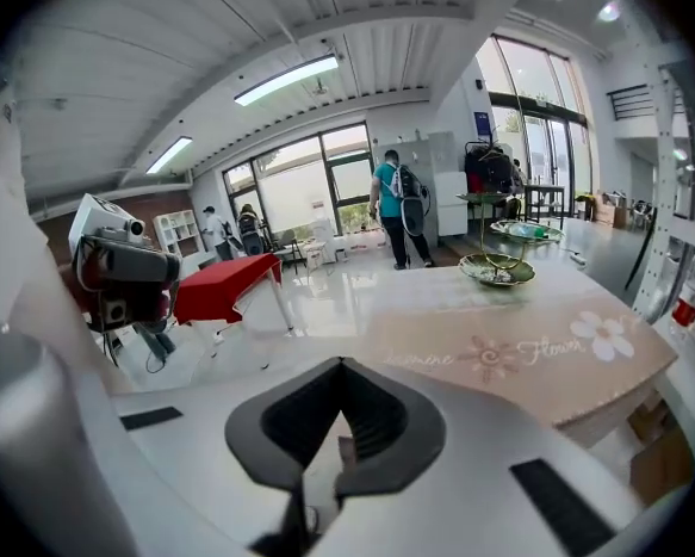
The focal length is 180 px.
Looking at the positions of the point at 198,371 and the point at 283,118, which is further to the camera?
the point at 283,118

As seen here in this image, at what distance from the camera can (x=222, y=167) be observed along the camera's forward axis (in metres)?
3.28

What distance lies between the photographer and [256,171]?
11.369 ft

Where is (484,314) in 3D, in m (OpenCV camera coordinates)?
(0.339, 0.091, 0.382)

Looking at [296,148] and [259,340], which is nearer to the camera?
[259,340]

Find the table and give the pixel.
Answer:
(539, 354)

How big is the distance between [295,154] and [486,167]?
140.85 inches

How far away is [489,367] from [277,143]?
4399 millimetres

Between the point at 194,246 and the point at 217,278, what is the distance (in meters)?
4.07

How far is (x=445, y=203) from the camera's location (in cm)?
254.0

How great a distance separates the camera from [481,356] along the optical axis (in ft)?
0.93

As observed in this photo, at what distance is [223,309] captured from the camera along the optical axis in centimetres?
102.4

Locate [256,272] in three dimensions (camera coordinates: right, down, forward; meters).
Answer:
(-0.692, -0.042, 1.291)

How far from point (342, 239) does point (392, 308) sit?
10.064 ft

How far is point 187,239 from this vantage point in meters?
3.48

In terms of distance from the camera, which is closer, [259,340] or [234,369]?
[234,369]

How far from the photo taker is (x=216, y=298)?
1.01 meters

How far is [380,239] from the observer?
3.26 meters
